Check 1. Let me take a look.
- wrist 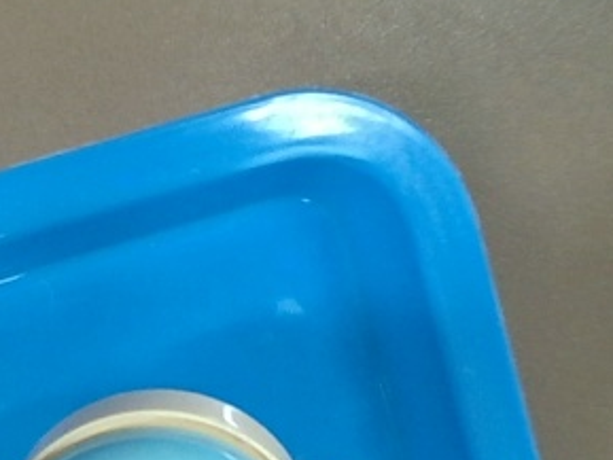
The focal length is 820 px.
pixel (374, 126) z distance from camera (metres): 0.17
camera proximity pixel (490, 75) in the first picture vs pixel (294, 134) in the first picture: pixel (294, 134) in the first picture
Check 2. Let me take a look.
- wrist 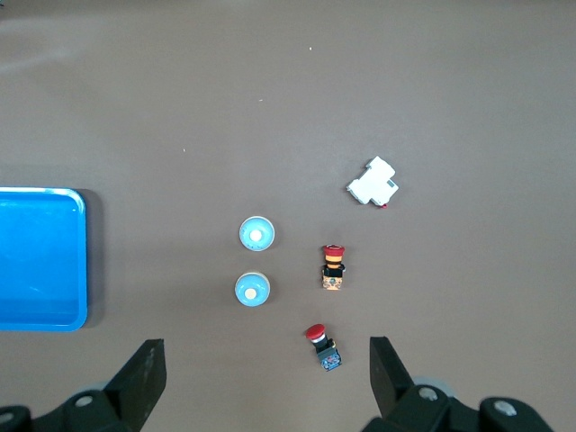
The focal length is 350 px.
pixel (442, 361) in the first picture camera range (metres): 0.18
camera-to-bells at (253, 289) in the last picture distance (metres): 0.62
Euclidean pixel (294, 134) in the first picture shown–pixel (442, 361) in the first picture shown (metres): 0.06
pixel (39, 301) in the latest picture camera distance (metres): 0.66
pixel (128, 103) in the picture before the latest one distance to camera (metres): 0.20
